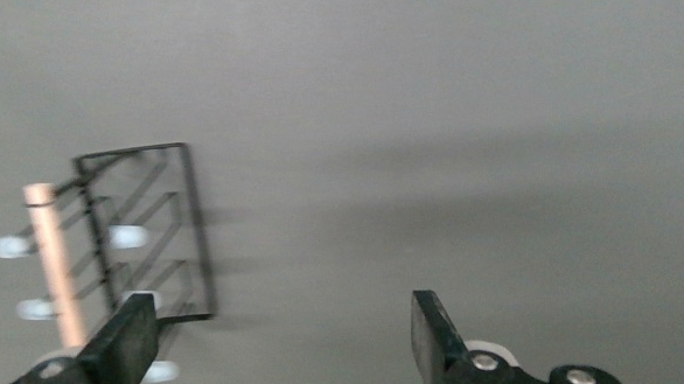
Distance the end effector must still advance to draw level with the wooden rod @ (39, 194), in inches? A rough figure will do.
Roughly 8 inches.
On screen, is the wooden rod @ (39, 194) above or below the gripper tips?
Above.
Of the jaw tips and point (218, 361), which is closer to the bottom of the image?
Point (218, 361).
